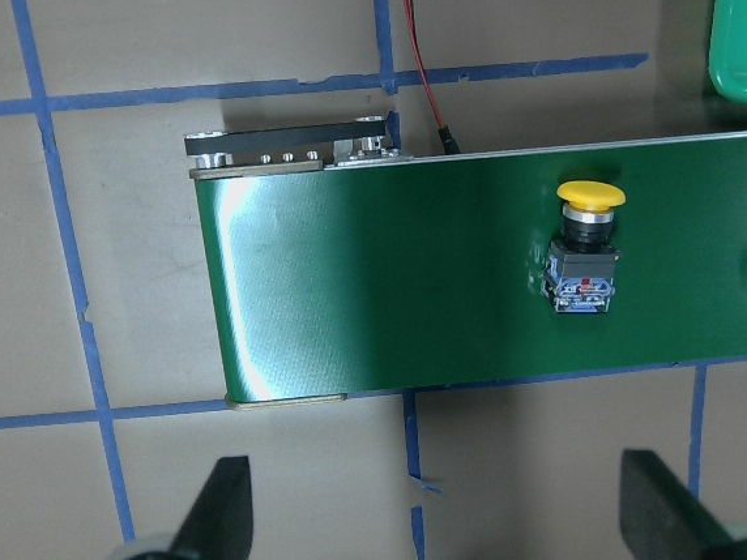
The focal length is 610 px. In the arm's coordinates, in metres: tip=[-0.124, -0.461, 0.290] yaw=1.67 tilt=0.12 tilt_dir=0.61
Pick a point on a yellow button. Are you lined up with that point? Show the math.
Yellow button: at (584, 195)
Where the gripper would land: (384, 263)
Offset right in the image: about 0.119 m
Offset up in the image: about 0.042 m
Image right, in the arm's axes = (cos(yaw), sin(yaw)) = (cos(1.67), sin(1.67)) = (-0.099, 0.995)
Image up, in the arm's axes = (-sin(yaw), cos(yaw)) = (-0.995, -0.099)
Move = offset right * image right + offset up * image up = 0.119 * (-0.099, 0.995) + 0.042 * (-0.995, -0.099) = (-0.054, 0.114) m
Target = tip + move = (-0.124, -0.461) + (-0.054, 0.114) = (-0.178, -0.347) m
Length of the move = sqrt((-0.054)^2 + 0.114^2) = 0.126 m
Lined up (within 0.02 m)? 0.126 >= 0.02, so no
